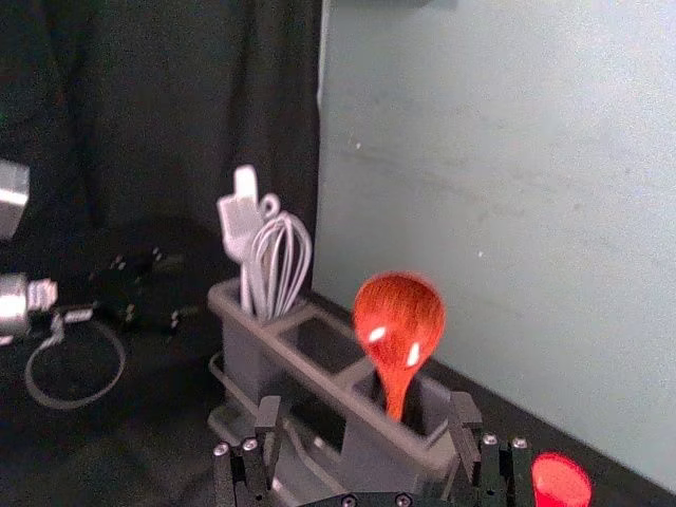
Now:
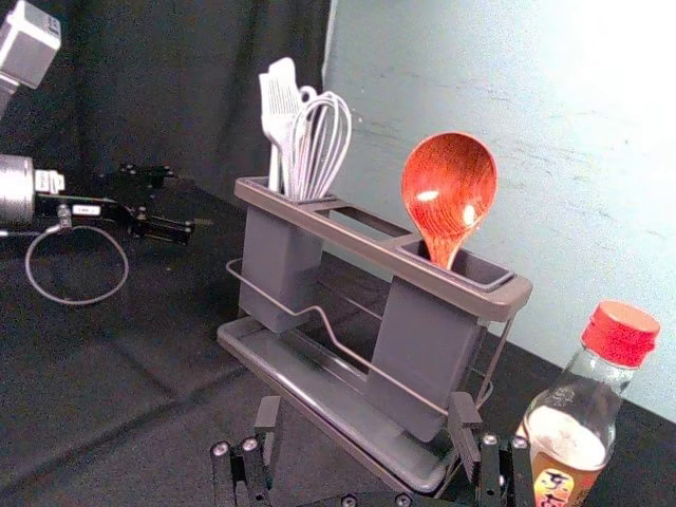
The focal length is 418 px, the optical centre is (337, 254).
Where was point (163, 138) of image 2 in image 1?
[165, 181]
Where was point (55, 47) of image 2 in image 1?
[22, 206]
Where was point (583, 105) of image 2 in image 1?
[582, 132]
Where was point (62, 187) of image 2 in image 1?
[54, 298]
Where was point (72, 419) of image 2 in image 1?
out of view
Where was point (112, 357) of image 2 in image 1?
[111, 455]
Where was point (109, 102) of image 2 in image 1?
[110, 156]
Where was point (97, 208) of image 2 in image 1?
[89, 311]
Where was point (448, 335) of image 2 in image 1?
[398, 478]
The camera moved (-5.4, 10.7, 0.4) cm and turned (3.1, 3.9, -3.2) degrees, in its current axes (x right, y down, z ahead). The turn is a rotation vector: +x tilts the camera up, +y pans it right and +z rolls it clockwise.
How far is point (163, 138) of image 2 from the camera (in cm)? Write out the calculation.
In image 1: (165, 181)
Lens distortion: small
Corrected for the turn = (165, 181) rotated by (-3.1, -3.9, 3.2) degrees = (136, 192)
Parallax in y = 192 - 138 = 54 px
Pixels from centre = 192 - 254 = -62 px
Depth = (focal length * move down - pixels from centre * move ahead) / parallax = (418 * 10.7 - (-62) * 0.4) / 54 = (4472.6 - (-24.8)) / 54 = 4497.4 / 54 = 83.3 cm
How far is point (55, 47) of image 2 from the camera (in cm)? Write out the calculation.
In image 1: (22, 206)
Lens distortion: small
Corrected for the turn = (22, 206) rotated by (-3.1, -3.9, 3.2) degrees = (-20, 208)
Parallax in y = 208 - 47 = 161 px
Pixels from centre = 208 - 254 = -46 px
Depth = (focal length * move down - pixels from centre * move ahead) / parallax = (418 * 10.7 - (-46) * 0.4) / 161 = (4472.6 - (-18.4)) / 161 = 4491 / 161 = 27.9 cm
